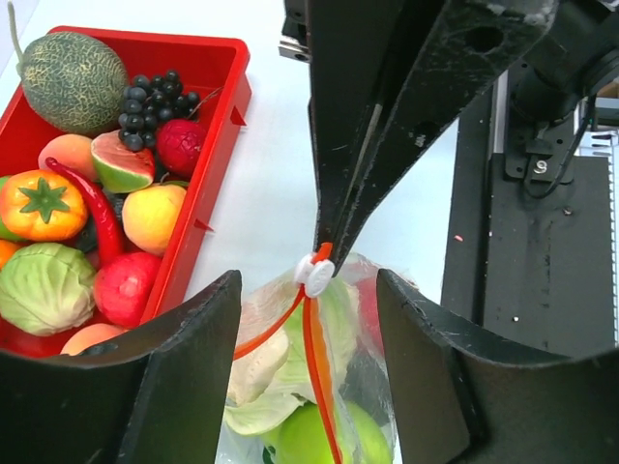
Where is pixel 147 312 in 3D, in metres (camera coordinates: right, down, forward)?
(-0.156, 0.074, 0.356)

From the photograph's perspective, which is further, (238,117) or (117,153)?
(238,117)

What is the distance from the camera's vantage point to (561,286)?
37.9 cm

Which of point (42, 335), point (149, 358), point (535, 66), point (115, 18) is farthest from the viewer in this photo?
point (115, 18)

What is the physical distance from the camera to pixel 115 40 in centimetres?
47.5

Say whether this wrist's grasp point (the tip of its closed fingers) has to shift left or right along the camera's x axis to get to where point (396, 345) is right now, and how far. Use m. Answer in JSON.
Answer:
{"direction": "right", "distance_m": 0.028}

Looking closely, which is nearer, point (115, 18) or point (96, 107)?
point (96, 107)

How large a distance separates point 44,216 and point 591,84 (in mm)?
531

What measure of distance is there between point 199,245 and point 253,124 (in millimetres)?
174

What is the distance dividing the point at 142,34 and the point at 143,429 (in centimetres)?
52.7

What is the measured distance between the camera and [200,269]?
0.442 m

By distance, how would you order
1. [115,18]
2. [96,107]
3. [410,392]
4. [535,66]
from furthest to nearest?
[115,18]
[96,107]
[535,66]
[410,392]

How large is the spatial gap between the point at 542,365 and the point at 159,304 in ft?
1.195

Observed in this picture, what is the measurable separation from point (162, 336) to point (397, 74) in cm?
8.9

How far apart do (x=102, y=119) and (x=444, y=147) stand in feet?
1.374

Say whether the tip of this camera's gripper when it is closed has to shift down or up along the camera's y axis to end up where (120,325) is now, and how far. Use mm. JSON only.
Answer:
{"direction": "down", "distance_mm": 73}

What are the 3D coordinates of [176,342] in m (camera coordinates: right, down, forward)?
(-0.029, 0.023, 0.080)

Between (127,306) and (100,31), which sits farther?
(100,31)

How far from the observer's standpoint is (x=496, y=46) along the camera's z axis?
0.278 feet

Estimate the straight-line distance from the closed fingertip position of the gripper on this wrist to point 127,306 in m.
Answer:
0.286

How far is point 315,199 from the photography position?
1.478 feet

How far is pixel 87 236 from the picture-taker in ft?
1.416

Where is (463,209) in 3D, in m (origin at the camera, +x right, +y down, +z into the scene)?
(0.171, -0.029, 0.427)

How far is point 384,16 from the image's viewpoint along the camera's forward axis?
0.087m

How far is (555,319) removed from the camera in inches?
14.58

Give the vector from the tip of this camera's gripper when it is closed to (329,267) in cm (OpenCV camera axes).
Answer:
(0.8, -0.5, 0.1)

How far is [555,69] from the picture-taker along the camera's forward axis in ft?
1.101
